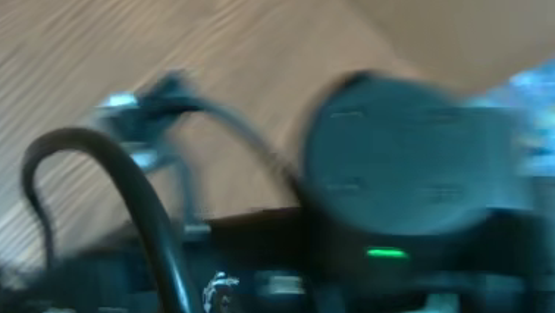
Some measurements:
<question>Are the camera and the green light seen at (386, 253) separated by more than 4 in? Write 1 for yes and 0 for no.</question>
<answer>1</answer>
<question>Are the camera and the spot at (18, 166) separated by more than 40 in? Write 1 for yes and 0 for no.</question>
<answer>0</answer>
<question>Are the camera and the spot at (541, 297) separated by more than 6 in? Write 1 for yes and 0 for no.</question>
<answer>1</answer>
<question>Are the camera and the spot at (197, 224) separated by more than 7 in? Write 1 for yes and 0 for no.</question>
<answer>1</answer>
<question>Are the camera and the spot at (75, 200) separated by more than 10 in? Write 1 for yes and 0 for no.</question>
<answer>1</answer>
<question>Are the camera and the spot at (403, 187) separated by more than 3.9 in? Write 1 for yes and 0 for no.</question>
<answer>1</answer>
